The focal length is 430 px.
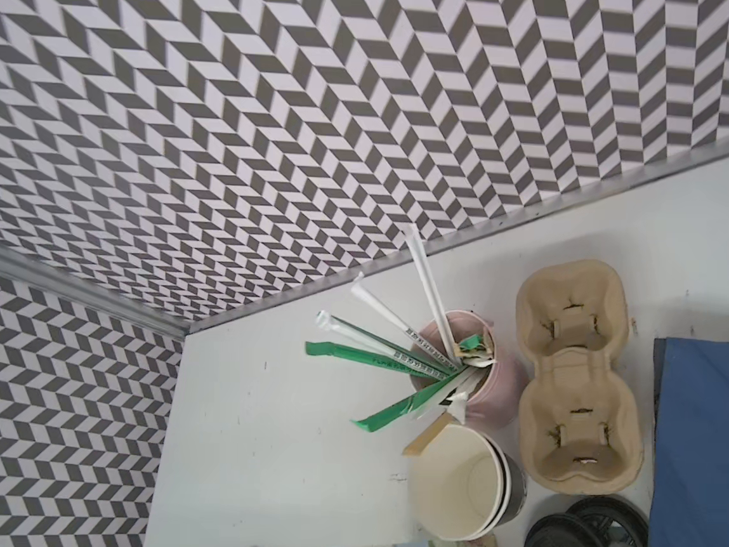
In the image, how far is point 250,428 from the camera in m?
0.68

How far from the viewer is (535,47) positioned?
0.40 metres

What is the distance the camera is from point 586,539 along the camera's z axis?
0.33m

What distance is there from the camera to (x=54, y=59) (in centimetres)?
44.5

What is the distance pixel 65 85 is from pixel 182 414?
20.80 inches

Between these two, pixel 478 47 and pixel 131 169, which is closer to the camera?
pixel 478 47

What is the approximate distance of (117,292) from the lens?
81.4 cm

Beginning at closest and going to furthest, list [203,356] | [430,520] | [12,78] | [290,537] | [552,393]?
1. [430,520]
2. [552,393]
3. [12,78]
4. [290,537]
5. [203,356]

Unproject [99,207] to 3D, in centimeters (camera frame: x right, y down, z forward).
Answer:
(-33.3, -7.2, 60.9)

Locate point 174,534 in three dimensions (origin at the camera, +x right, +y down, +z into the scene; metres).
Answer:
(-0.303, 0.397, 0.680)

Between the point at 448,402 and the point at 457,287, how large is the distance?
0.21m

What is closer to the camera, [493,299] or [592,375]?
[592,375]

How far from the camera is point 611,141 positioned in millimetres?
469

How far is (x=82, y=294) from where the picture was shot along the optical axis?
0.78 meters

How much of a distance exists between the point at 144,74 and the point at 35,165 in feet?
0.69

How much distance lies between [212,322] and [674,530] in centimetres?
78.2

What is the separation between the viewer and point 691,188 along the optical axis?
1.444 feet

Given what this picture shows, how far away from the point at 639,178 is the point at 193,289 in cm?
69.2

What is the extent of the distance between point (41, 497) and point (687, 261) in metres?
0.94

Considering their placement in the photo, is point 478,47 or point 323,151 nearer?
point 478,47

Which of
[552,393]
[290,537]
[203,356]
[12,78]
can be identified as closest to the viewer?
[552,393]

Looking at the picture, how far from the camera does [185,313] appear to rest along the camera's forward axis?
860 mm

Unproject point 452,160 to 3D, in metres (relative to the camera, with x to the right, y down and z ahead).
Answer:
(0.105, -0.119, 0.504)
